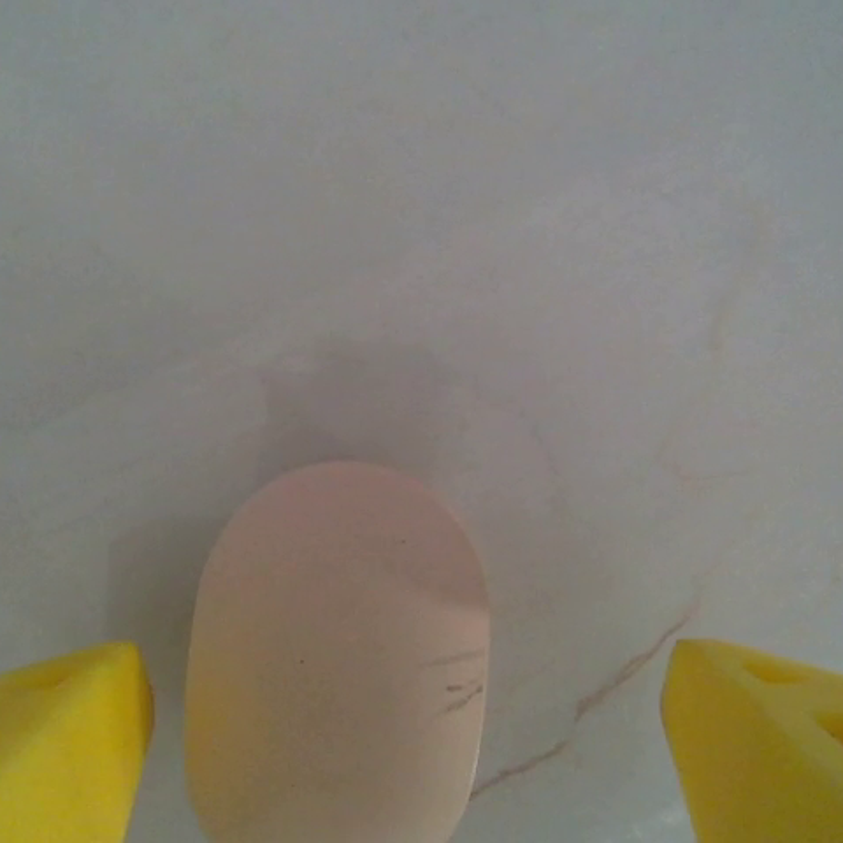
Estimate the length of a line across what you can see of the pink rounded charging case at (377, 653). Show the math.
True size ≈ 4.0 cm
Edge pixels: (190, 653), (487, 653)
Size in pixels = 487 - 190 = 297 px
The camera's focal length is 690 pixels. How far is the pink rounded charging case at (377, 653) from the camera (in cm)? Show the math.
Depth = focal length × true size / size in pixels = 690 × 4.0 / 297 = 9.3 cm
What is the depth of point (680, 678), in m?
0.087
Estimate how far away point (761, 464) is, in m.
0.120
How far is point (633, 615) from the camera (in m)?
0.119
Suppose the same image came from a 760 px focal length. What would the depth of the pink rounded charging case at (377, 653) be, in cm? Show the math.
Depth = focal length × true size / size in pixels = 760 × 4.0 / 297 = 10.2 cm
